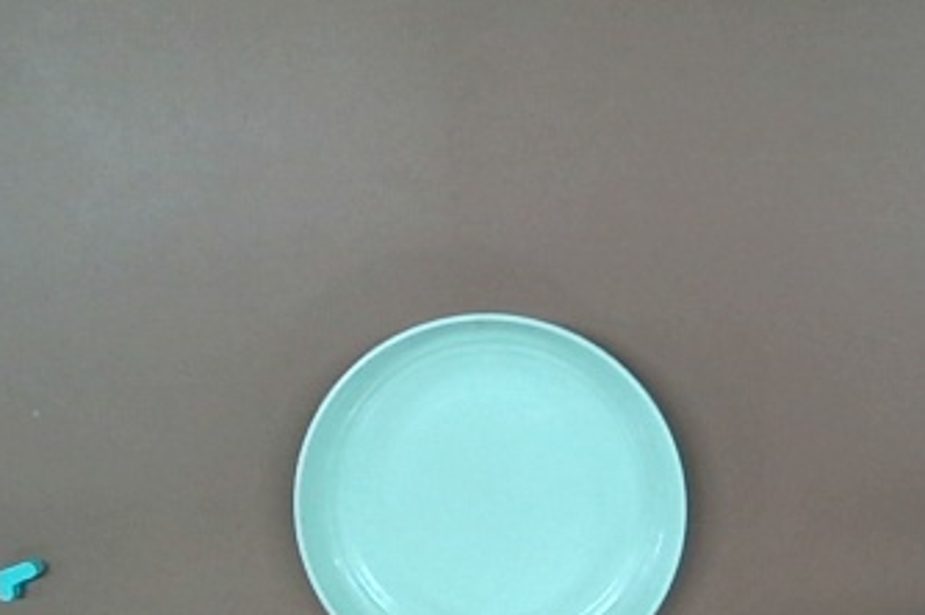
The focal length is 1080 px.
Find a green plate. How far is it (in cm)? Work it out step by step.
Pixel: (488, 483)
Endpoints: (294, 505), (685, 505)
Span in pixels = 685 - 294 = 391 px
Actual span: about 19.8 cm
Depth = focal length * actual span / span in pixels = 1080 * 19.8 / 391 = 54.7 cm
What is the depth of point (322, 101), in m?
0.541
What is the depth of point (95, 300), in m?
0.557
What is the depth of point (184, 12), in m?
0.537
